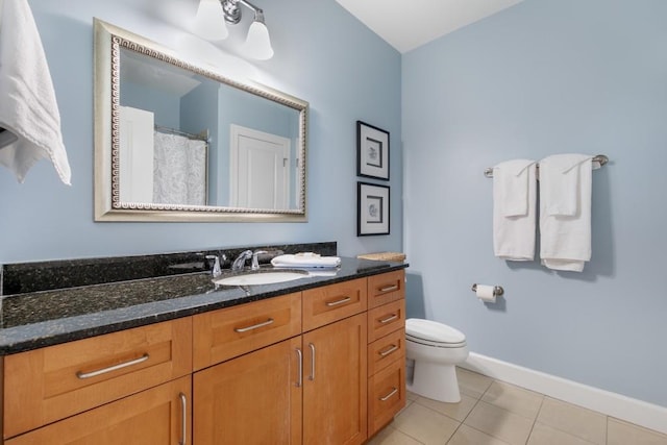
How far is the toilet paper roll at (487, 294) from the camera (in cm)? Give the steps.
Opposite edges: (475, 294), (495, 294)
Physical span ≈ 14.1 cm
Span in pixels = 495 - 475 = 20 px
Focal length ≈ 300 px
Depth = focal length * physical span / span in pixels = 300 * 14.1 / 20 = 211.5 cm
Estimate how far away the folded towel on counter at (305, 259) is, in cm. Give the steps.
Opposite edges: (270, 260), (341, 260)
Physical span ≈ 34.9 cm
Span in pixels = 341 - 270 = 71 px
Depth = focal length * physical span / span in pixels = 300 * 34.9 / 71 = 147.5 cm
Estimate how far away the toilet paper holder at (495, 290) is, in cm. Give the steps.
Opposite edges: (471, 288), (504, 291)
Physical span ≈ 23.3 cm
Span in pixels = sqrt((504 - 471)^2 + (291 - 288)^2) = 33 px
Depth = focal length * physical span / span in pixels = 300 * 23.3 / 33 = 211.8 cm
